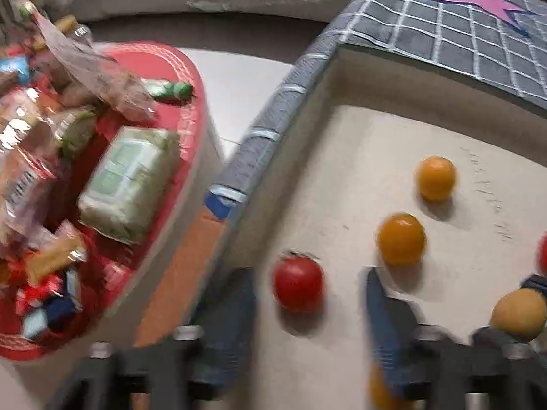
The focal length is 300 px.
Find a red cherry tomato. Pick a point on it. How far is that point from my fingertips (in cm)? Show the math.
Where the fingertips would meet: pixel (308, 276), depth ≈ 13.1 cm
Red cherry tomato: pixel (299, 286), depth ≈ 11.1 cm
Forward = object depth − fingertip depth = 11.1 − 13.1 = -2.0 cm
Right of the fingertips ≈ -0.4 cm
Down from the fingertips ≈ -0.1 cm
Total distance = √(forward² + right² + down²) = √((-2.0)² + (-0.4)² + (-0.1)²) = 2.0 cm
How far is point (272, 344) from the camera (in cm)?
11.6
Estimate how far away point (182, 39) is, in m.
1.200
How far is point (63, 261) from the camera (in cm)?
26.8
